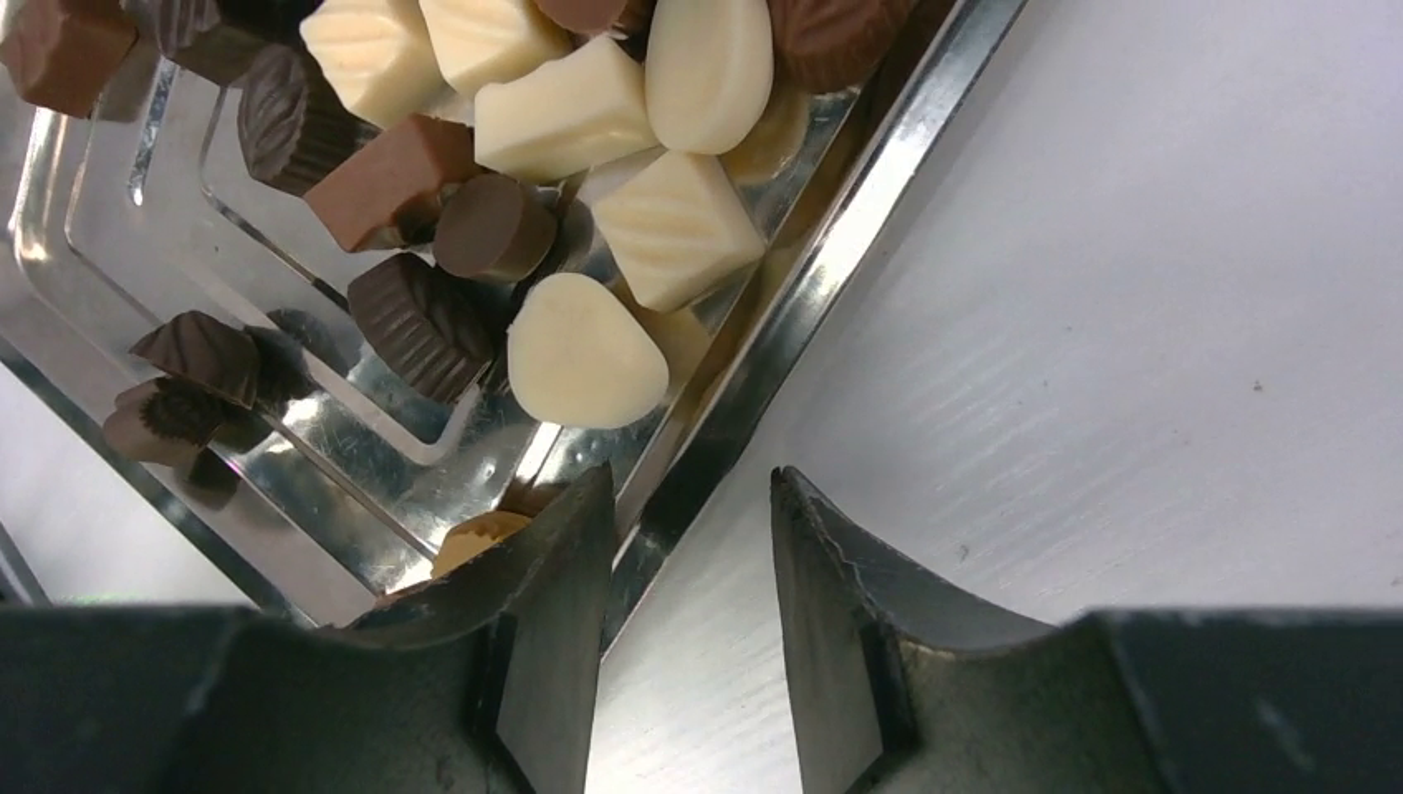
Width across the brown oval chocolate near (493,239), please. 2.3 centimetres
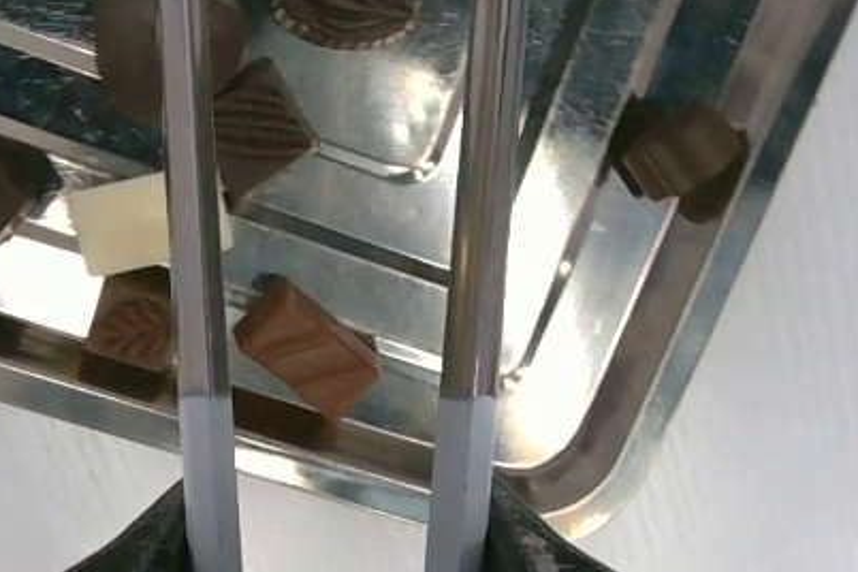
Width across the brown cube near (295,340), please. 2.0 centimetres
